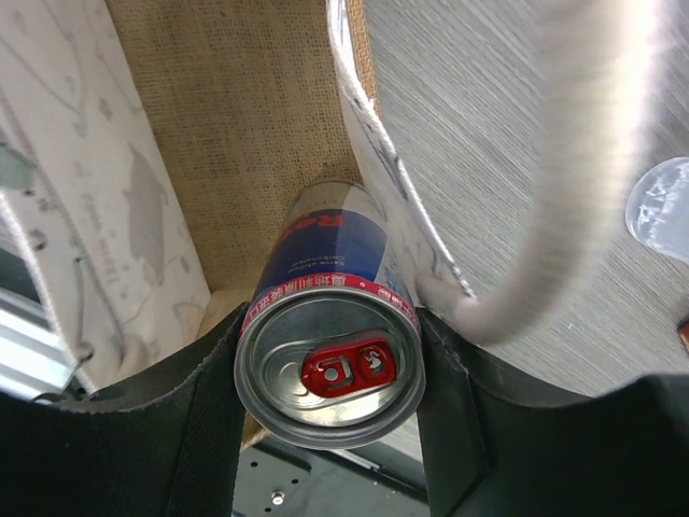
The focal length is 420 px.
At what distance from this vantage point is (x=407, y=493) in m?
0.394

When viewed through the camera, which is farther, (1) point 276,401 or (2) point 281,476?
(2) point 281,476

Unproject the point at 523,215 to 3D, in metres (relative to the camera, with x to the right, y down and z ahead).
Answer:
(0.123, -0.031, 0.290)

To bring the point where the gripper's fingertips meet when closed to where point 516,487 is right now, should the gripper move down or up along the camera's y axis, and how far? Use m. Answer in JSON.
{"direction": "down", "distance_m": 0.017}

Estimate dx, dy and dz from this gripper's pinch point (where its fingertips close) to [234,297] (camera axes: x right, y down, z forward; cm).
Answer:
(-6.7, 0.5, 11.6)

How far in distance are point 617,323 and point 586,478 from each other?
349mm

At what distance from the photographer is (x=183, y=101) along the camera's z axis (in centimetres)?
23.3

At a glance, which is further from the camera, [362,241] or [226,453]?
[362,241]

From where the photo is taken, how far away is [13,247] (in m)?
0.257

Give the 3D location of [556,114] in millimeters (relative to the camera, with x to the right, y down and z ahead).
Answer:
(133, -92, 264)

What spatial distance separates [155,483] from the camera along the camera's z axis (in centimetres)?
6.5

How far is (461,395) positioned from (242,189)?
0.673 ft

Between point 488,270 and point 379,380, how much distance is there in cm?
21.6

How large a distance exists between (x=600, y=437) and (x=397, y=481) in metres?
0.393

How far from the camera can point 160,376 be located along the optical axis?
0.084 metres

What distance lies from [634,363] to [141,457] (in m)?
0.416

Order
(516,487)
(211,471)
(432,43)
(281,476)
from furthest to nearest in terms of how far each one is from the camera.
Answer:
(281,476) > (432,43) > (211,471) > (516,487)

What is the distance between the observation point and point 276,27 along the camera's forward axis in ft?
0.736

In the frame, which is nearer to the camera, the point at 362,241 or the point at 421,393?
the point at 421,393

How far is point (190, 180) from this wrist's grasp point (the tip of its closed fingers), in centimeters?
15.0

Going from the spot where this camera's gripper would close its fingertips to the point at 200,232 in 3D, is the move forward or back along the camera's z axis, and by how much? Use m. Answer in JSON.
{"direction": "forward", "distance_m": 0.112}

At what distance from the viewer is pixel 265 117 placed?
0.243 m

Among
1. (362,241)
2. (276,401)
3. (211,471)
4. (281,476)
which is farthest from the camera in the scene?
(281,476)

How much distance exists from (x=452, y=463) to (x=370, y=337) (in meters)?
0.035

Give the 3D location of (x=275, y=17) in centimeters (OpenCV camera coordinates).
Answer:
(-3.7, -12.9, 22.2)

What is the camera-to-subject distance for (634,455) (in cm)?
4.2

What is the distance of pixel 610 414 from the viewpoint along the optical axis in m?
0.044
